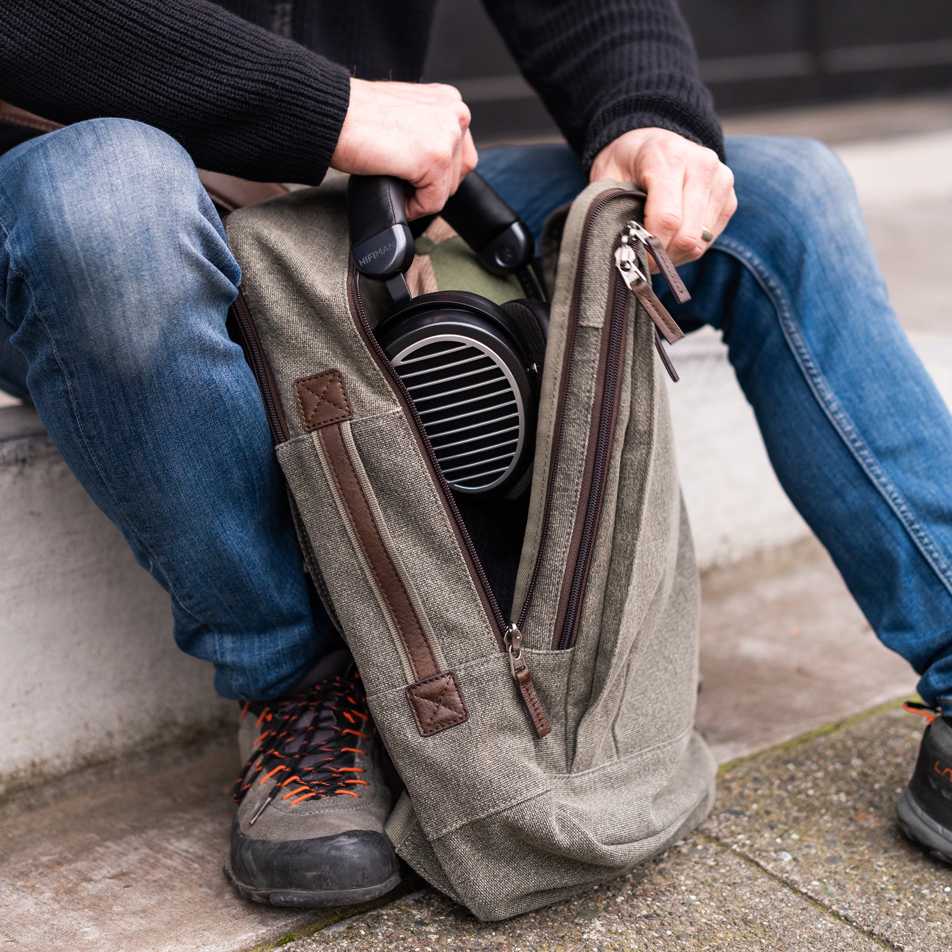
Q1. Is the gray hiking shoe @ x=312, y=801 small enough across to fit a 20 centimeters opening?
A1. Yes

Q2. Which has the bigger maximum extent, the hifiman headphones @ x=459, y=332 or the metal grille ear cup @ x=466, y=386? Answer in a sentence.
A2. Out of the hifiman headphones @ x=459, y=332 and the metal grille ear cup @ x=466, y=386, the one that is bigger in person is the hifiman headphones.

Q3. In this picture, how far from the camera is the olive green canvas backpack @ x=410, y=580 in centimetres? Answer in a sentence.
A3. The olive green canvas backpack @ x=410, y=580 sits 83.7 centimeters from the camera.

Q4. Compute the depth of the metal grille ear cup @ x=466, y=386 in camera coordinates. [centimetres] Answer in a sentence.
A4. The distance from the camera to the metal grille ear cup @ x=466, y=386 is 84.9 centimeters.

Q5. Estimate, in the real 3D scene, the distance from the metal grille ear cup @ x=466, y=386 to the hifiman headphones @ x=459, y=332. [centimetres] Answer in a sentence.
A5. Between the metal grille ear cup @ x=466, y=386 and the hifiman headphones @ x=459, y=332, the distance is 3.2 centimeters.

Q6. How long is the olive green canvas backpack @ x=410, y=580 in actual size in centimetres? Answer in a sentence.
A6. The longest visible dimension of the olive green canvas backpack @ x=410, y=580 is 43.0 centimeters.

